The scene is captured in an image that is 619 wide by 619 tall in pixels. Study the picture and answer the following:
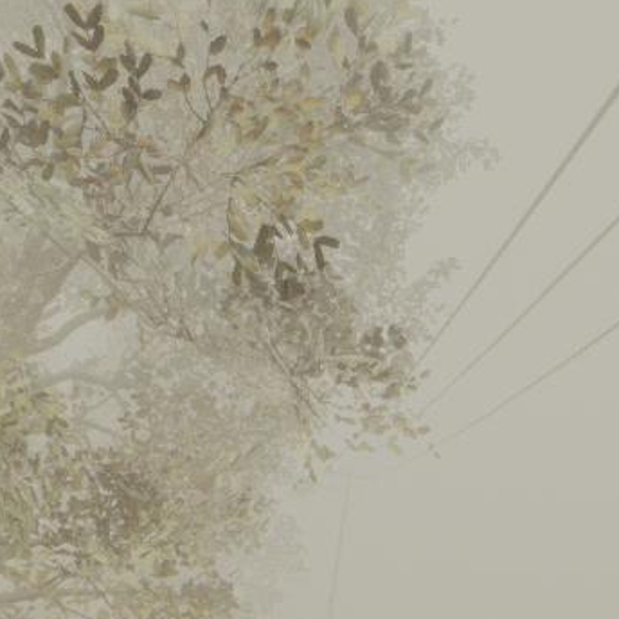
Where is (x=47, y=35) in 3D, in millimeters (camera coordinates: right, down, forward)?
(-3932, -3930, 9053)

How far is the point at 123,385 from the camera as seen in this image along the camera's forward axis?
377 inches

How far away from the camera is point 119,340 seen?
65.1ft

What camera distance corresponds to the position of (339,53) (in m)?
4.50

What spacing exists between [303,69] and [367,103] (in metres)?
1.01

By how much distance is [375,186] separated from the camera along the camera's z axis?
33.5 ft

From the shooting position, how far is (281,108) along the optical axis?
11.5 ft

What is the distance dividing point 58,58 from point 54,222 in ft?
7.04

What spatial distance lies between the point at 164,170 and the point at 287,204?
6.45 ft

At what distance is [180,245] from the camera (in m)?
10.5

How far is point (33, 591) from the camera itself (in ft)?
25.5

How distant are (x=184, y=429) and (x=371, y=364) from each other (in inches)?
119

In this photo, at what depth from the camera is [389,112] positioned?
5.07 meters

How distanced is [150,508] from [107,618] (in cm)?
122

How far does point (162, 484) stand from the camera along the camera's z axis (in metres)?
6.49

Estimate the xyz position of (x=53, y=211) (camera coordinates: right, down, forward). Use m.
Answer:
(-2.36, -0.85, 5.29)

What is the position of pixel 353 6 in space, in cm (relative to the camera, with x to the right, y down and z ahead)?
(25, -197, 439)
